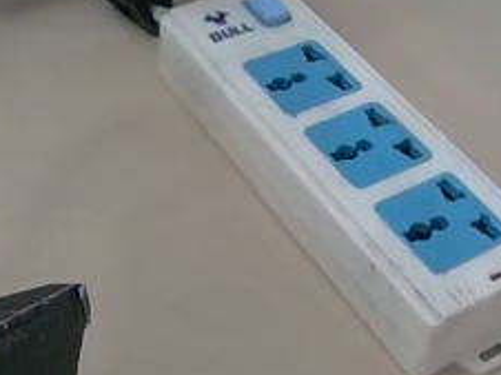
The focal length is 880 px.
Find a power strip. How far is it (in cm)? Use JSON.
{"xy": [433, 254], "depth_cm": 28.3}
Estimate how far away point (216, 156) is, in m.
0.346
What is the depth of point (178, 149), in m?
0.346
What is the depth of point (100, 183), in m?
0.330
